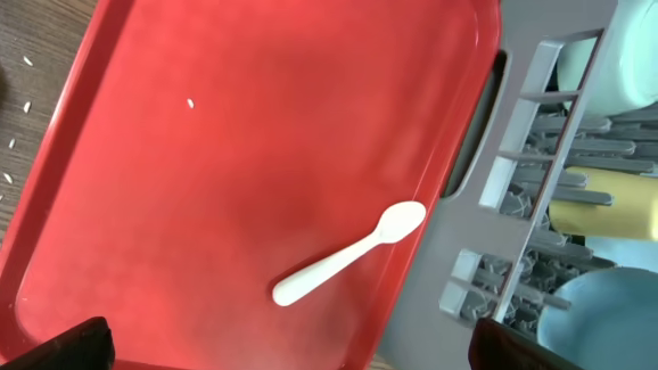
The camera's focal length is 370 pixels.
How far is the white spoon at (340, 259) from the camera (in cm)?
33.4
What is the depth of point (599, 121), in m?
0.308
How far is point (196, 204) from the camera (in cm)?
26.1
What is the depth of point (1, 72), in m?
0.203
